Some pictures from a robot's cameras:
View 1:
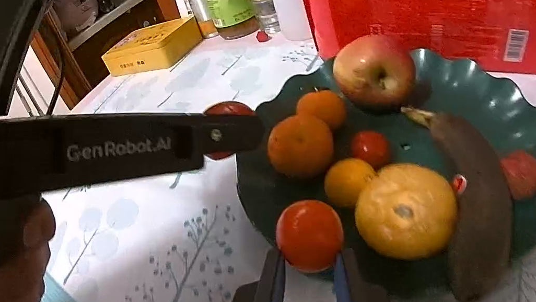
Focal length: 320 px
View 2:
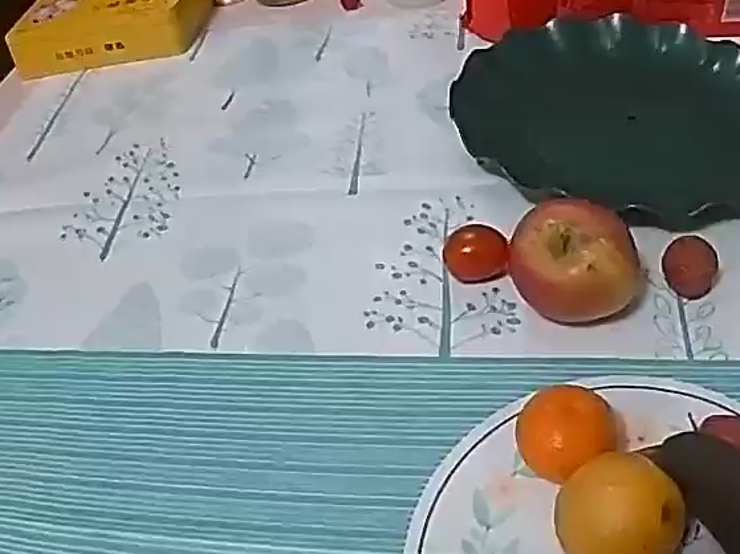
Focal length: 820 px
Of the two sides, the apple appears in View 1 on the right.
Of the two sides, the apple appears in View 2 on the right.
